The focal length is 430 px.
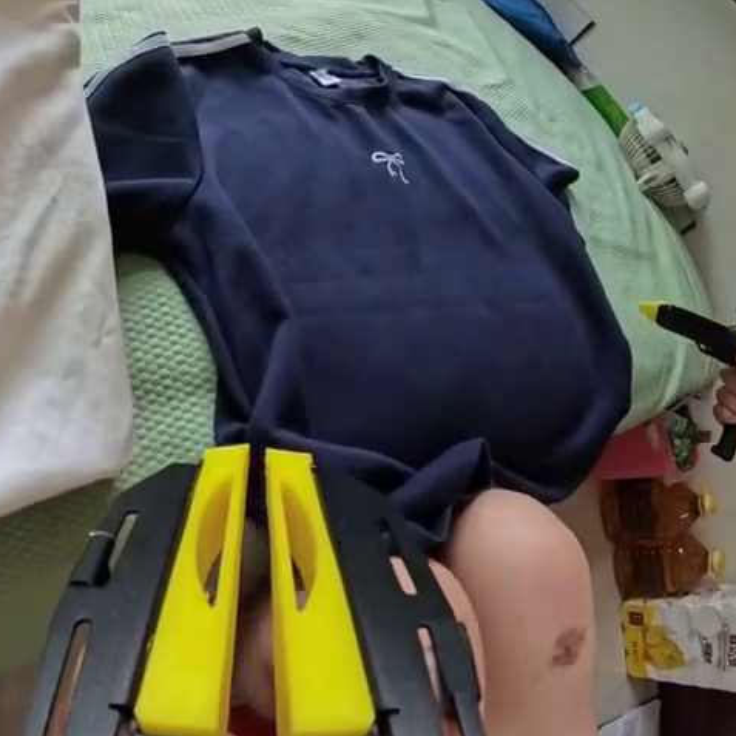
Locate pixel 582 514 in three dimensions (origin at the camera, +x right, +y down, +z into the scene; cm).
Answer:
(61.8, 36.8, 112.3)

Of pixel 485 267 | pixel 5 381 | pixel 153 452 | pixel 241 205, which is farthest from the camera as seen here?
pixel 485 267

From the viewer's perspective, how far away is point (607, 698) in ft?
3.449

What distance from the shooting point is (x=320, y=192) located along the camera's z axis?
0.392 meters

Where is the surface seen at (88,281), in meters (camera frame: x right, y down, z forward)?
(-0.131, -0.049, 0.184)

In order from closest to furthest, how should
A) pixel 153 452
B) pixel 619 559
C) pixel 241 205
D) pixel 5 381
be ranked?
pixel 5 381
pixel 153 452
pixel 241 205
pixel 619 559

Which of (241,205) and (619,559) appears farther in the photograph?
(619,559)

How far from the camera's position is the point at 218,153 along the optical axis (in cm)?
35.2

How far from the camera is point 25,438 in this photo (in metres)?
0.145

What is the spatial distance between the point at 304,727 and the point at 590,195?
0.769 metres

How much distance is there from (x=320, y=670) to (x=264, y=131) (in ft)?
1.441

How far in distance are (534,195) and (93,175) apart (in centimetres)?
45.9

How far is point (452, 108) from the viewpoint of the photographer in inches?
20.40

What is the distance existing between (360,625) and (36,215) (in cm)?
21.7

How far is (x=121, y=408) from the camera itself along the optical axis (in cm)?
19.2

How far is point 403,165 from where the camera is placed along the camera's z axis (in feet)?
1.514

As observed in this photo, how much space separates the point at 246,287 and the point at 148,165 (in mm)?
119

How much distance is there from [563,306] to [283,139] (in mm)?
324

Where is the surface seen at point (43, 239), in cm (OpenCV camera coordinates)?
(-14.4, -7.0, 16.5)

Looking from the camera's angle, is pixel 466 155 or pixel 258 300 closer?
pixel 258 300

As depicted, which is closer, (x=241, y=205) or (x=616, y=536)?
(x=241, y=205)

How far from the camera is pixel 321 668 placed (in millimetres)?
61

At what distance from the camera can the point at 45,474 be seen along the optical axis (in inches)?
5.74
